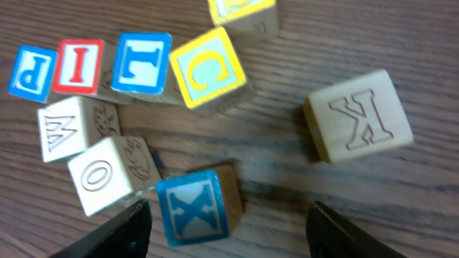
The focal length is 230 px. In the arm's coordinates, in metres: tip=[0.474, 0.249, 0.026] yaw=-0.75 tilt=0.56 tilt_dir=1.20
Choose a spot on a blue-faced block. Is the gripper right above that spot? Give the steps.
Blue-faced block: pixel (199, 199)
Going straight down, the gripper lands at: (227, 212)
Error right in the picture ~ -0.013 m
Error up in the picture ~ 0.005 m
Picture right, in the arm's axes = (cos(yaw), sin(yaw)) = (cos(-0.75), sin(-0.75)) = (0.732, -0.682)
Picture up, in the arm's axes = (-sin(yaw), cos(yaw)) = (0.682, 0.732)
Move = error right * picture right + error up * picture up = -0.013 * (0.732, -0.682) + 0.005 * (0.682, 0.732) = (-0.006, 0.013) m
Goal = tip + move = (0.474, 0.249) + (-0.006, 0.013) = (0.468, 0.262) m
Length of the move = sqrt((-0.006)**2 + 0.013**2) = 0.014 m
Lined up (within 0.02 m)? 0.014 < 0.02, so yes
